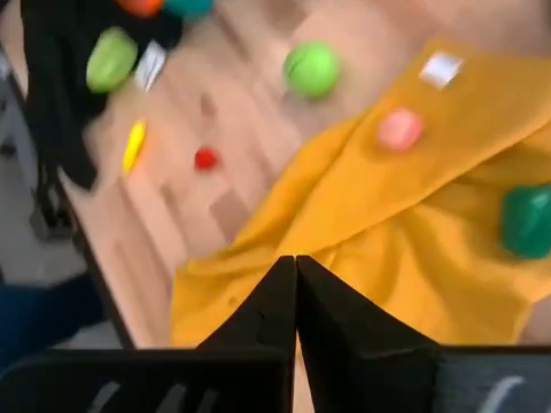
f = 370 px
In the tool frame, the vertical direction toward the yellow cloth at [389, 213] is down.
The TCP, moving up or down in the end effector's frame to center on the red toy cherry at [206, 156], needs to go 38 mm down.
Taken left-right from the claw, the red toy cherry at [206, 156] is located 75 mm left.
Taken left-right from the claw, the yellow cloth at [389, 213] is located 98 mm right.
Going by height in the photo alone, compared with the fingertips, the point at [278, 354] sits lower.
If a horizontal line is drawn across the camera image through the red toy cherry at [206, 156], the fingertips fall below it.
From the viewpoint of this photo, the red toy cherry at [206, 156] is 418 mm away.
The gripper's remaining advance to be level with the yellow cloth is 205 mm.
